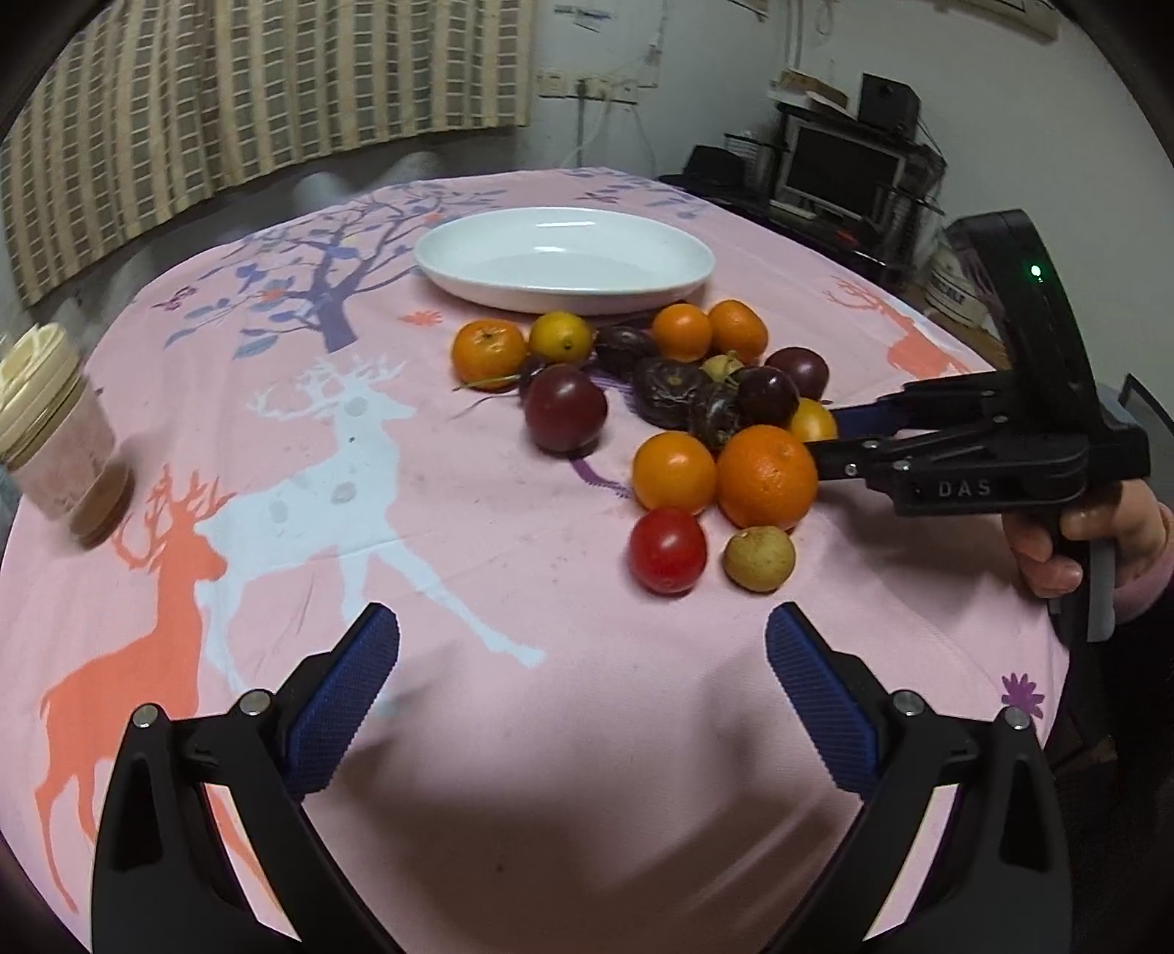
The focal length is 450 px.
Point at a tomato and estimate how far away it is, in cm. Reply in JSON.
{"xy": [666, 552], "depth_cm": 15.3}
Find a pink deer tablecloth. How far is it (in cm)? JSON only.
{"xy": [469, 528], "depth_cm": 18.0}
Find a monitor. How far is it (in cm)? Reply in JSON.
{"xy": [843, 172], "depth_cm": 105.1}
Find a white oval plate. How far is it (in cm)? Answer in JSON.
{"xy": [564, 258], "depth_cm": 38.2}
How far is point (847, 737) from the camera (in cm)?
6.3
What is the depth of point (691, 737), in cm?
12.6
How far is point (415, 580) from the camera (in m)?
0.161
